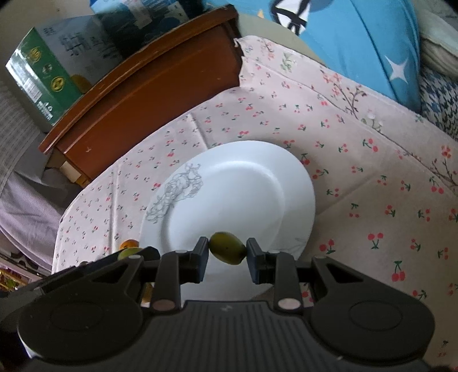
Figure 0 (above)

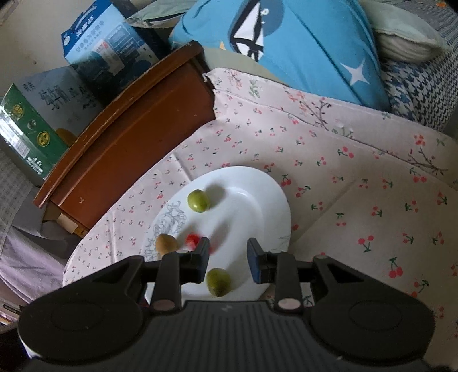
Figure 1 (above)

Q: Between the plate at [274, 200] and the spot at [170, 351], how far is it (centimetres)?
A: 19.4 centimeters
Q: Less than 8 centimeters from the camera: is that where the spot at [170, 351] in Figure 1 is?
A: yes
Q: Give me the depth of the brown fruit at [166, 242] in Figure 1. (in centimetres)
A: 23.3 centimeters
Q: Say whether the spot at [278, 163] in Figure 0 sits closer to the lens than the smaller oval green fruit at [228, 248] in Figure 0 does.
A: no
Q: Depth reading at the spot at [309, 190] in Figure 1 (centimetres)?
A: 21.6 centimeters
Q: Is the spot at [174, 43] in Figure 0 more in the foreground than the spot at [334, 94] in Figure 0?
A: no
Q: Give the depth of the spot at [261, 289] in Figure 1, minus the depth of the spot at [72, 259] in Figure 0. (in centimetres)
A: -15.6 centimeters
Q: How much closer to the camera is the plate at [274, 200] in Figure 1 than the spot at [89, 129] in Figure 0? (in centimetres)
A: 14.7 centimeters
